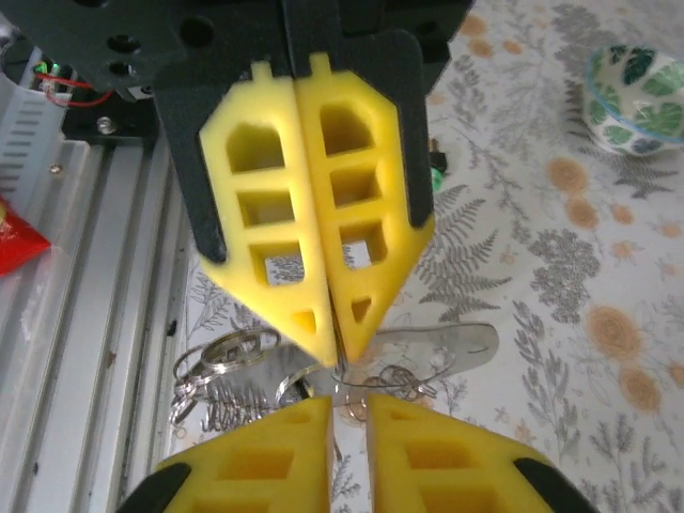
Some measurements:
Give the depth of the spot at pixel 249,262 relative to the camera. 3.4in
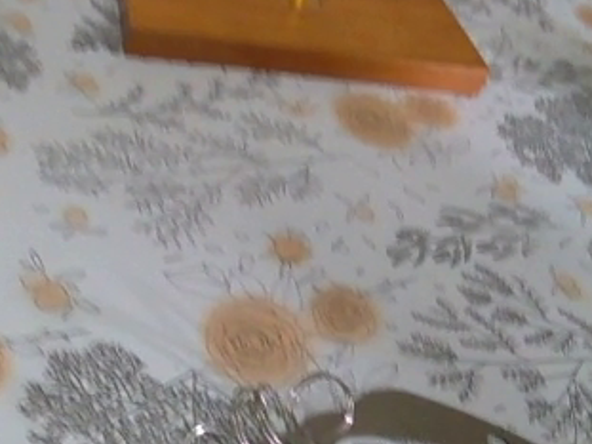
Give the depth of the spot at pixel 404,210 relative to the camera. 14.2in
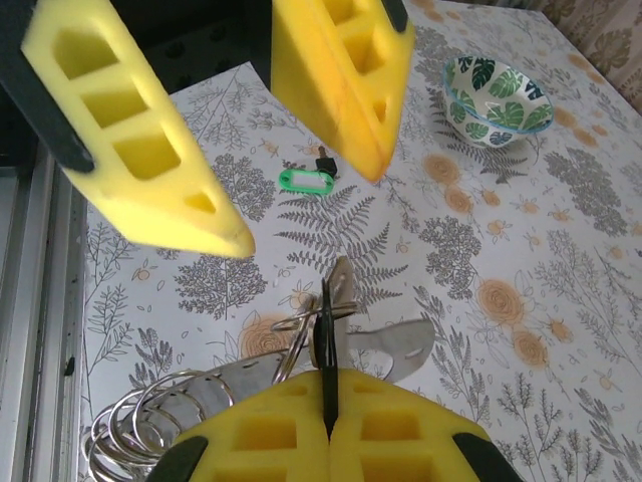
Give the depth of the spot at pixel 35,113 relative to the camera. 2.9in
